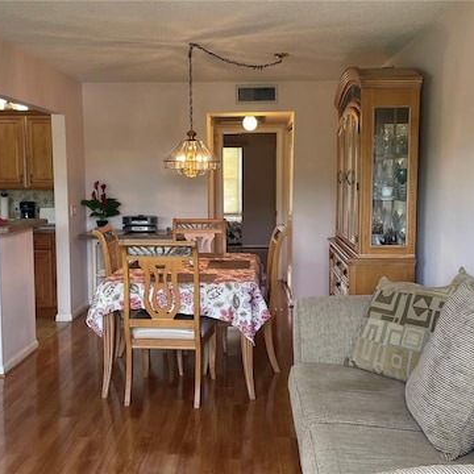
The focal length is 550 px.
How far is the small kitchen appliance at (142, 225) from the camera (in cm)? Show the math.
Edges: (122, 224), (157, 224)
True size ≈ 36.4 cm
Apparent size = 157 - 122 = 35 px
Depth = focal length · true size / apparent size = 550 · 36.4 / 35 = 572.0 cm
